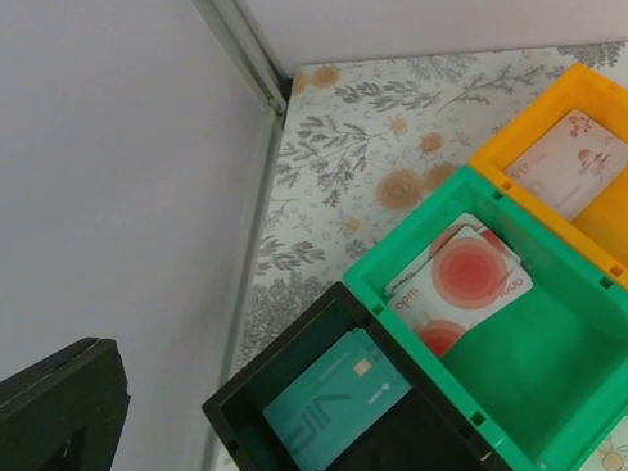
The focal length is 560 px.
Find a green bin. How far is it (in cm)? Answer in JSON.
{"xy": [586, 374], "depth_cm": 38.2}
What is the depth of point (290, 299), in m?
0.463
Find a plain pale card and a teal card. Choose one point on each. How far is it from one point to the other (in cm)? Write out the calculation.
Plain pale card: at (570, 162), depth ≈ 42.0 cm
Teal card: at (335, 412), depth ≈ 39.0 cm
Gap in the image plane ≈ 24.9 cm
Depth gap = 42.0 − 39.0 = 3.0 cm
Total distance = √(gap in the image plane² + depth gap²) = √(24.9² + 3.0²) = 25.1 cm
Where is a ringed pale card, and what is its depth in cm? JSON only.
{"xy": [466, 277], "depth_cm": 39.7}
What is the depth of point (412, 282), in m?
0.403
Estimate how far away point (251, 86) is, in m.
0.583
